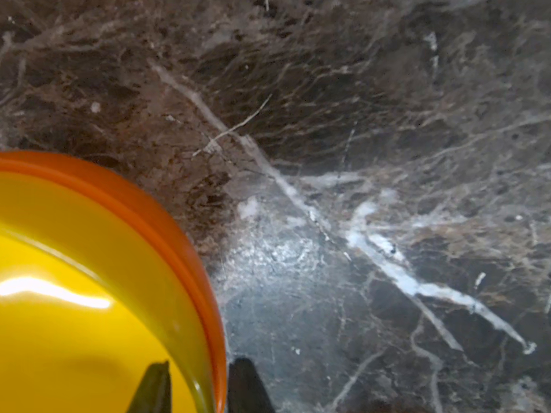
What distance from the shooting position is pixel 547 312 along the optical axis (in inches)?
6.61

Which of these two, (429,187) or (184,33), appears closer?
(184,33)

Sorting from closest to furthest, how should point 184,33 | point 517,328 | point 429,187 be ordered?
point 184,33, point 429,187, point 517,328

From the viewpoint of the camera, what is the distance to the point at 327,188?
14.7 cm

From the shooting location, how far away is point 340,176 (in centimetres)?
14.6

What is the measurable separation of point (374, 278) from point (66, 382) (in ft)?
0.39

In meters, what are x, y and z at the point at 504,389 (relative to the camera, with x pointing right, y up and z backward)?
(0.086, -0.065, -0.181)

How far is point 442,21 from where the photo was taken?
12.8 cm

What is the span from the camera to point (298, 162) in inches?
5.65

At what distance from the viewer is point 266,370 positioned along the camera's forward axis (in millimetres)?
179

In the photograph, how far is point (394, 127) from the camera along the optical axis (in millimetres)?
140

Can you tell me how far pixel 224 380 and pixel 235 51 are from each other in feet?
0.31

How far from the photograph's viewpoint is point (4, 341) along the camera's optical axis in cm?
12.8

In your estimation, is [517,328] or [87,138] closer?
[87,138]

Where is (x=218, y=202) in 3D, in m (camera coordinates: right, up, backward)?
(-0.023, 0.002, -0.149)

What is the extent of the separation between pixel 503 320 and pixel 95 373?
5.98 inches

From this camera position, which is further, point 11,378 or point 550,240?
point 550,240

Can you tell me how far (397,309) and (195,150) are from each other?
97 millimetres

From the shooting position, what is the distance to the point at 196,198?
14.8 cm

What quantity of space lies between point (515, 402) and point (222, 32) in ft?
0.58

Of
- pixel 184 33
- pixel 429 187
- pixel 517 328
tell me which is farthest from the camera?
pixel 517 328

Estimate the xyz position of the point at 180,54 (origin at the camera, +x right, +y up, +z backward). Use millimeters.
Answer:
(-33, 50, -127)

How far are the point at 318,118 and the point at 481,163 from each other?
5.5cm
